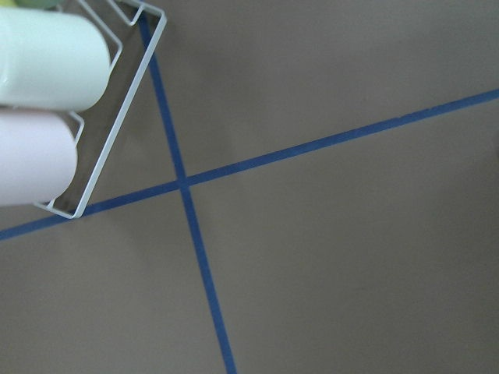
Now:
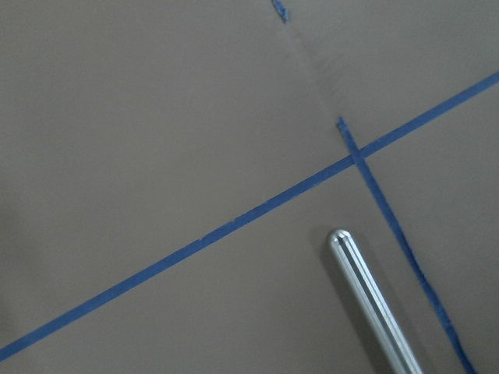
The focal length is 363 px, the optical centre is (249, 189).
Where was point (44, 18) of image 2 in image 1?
out of view
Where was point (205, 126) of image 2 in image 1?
[421, 24]
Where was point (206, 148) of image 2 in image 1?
[418, 43]
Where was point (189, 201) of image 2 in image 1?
[395, 83]
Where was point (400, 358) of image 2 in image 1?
out of view
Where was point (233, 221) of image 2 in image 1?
[430, 109]
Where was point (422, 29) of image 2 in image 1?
out of view
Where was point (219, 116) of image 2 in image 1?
[435, 19]
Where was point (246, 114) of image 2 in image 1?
[458, 22]
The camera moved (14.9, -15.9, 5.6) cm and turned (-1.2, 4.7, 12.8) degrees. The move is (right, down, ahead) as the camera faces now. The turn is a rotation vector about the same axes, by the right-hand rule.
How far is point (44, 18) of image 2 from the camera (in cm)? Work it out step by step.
Same point in image 1: out of view, so can't triangulate
Depth ≈ 33.4 cm
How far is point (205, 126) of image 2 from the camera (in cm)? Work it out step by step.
Same point in image 1: (421, 24)
Lens distortion: small
Without the rotation = (421, 24) rotated by (1.2, -4.7, -12.8) degrees = (347, -10)
Parallax in x = 347 - 205 = 142 px
Pixels from centre = 347 - 249 = 98 px
Depth = (focal length * move right - pixels from centre * move ahead) / parallax = (363 * 14.9 - 98 * 5.6) / 142 = (5408.7 - 548.8) / 142 = 4859.9 / 142 = 34.2 cm
